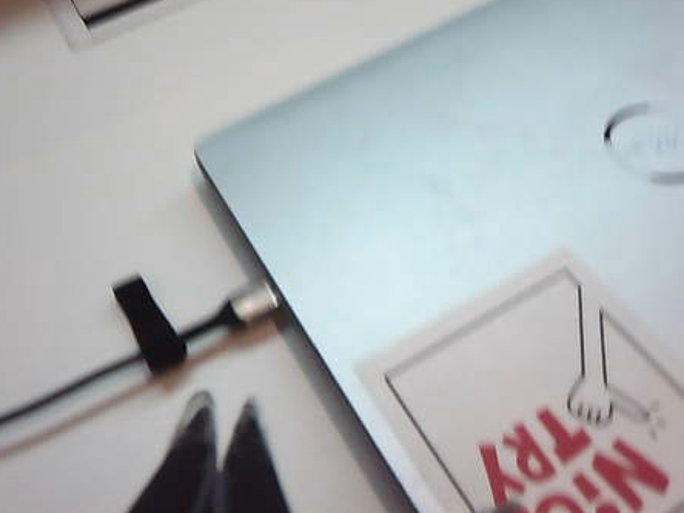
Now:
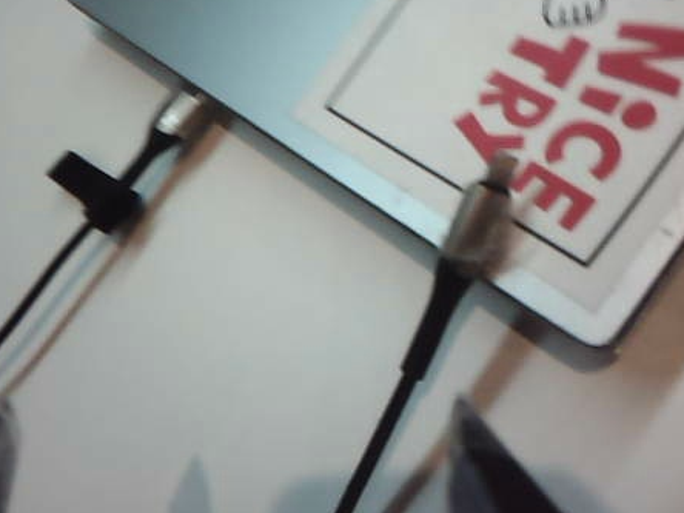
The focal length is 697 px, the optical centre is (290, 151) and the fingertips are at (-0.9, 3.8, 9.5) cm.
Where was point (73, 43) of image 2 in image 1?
[171, 182]
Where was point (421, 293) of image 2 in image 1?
out of view
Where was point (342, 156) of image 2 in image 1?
[384, 423]
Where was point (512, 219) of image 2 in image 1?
out of view
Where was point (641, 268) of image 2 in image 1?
out of view
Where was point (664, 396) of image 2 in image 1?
out of view
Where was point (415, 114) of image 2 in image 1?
[452, 423]
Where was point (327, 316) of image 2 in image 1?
out of view
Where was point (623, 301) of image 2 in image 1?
out of view
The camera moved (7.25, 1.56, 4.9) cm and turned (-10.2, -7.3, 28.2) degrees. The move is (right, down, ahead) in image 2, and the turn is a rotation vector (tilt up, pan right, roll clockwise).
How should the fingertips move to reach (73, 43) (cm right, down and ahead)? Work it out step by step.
In image 1: (171, 182)
Lens distortion: small
Corrected for the turn = (171, 182) rotated by (10.2, 7.3, -28.2) degrees = (256, 93)
Parallax in x = 256 - 73 = 183 px
Pixels from centre = 256 - 290 = -34 px
Depth = (focal length · move right - pixels from centre · move ahead) / parallax = (697 · 7.25 - (-34) · 4.9) / 183 = (5053.25 - (-166.6)) / 183 = 5219.85 / 183 = 28.5 cm
Right of the camera = (x - centre x) · depth / focal length = (73 - 290) · 28.5 / 697 = -8.9 cm
Down from the camera = (y - centre y) · depth / focal length = (43 - 151) · 28.5 / 697 = -4.4 cm
From the fingertips = (right, down, depth) - fingertips = (-8.9, -4.4, 28.5) - (-0.9, 3.8, 9.5) = (-8.0, -8.2, 19.0) cm
Would closing now pinch that exact spot? no
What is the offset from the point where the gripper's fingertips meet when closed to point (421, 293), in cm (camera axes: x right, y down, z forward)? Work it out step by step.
In image 1: out of view, so can't triangulate
Estimated depth ≈ 17.5 cm
Right of the camera = (x - centre x) · depth / focal length = (421 - 290) · 17.5 / 697 = 3.3 cm
Down from the camera = (y - centre y) · depth / focal length = (293 - 151) · 17.5 / 697 = 3.6 cm
From the fingertips = (right, down, depth) - fingertips = (3.3, 3.6, 17.5) - (-0.9, 3.8, 9.5) = (4.2, -0.2, 8.0) cm
Would closing now pinch that exact spot? no
